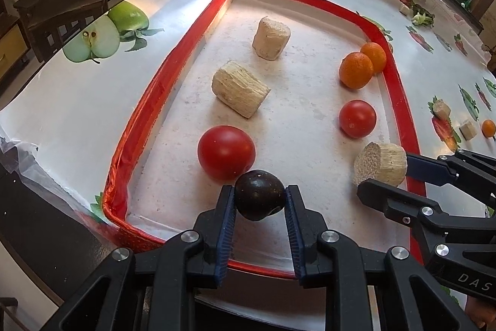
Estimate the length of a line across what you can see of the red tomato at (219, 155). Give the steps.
True size ≈ 3.2 cm
Endpoints: (202, 168), (248, 135)
Apparent size = √((248 − 202)² + (168 − 135)²) = 57 px
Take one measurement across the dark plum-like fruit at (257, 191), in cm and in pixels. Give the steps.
True size ≈ 2.5 cm
Endpoints: (248, 171), (268, 215)
Apparent size = √((268 − 248)² + (215 − 171)²) = 48 px
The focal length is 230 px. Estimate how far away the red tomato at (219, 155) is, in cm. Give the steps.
Distance from the camera = focal length × true size / apparent size = 230 × 3.2 / 57 = 12.9 cm
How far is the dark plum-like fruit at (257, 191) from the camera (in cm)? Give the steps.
Distance from the camera = focal length × true size / apparent size = 230 × 2.5 / 48 = 12.0 cm
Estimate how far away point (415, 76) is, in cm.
28.8
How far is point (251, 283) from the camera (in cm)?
10.9
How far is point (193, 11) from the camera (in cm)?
22.8
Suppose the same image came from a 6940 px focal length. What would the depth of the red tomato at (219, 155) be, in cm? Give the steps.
Distance from the camera = focal length × true size / apparent size = 6940 × 3.2 / 57 = 389.6 cm
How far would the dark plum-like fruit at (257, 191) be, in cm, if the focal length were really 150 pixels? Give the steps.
Distance from the camera = focal length × true size / apparent size = 150 × 2.5 / 48 = 7.8 cm
